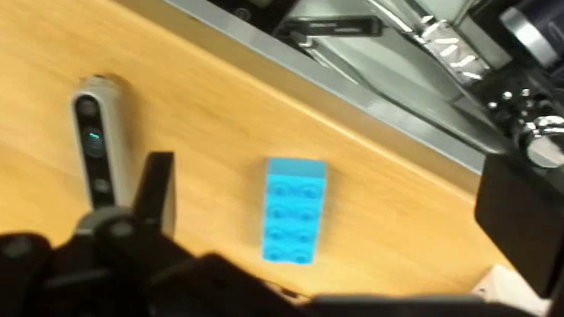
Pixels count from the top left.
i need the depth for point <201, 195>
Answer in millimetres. 358 mm
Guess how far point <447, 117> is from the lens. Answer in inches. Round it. 19 in
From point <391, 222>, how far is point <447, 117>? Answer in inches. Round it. 6 in
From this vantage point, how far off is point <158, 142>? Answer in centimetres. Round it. 34 cm
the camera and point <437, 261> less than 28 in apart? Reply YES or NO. YES
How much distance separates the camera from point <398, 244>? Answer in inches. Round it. 15 in
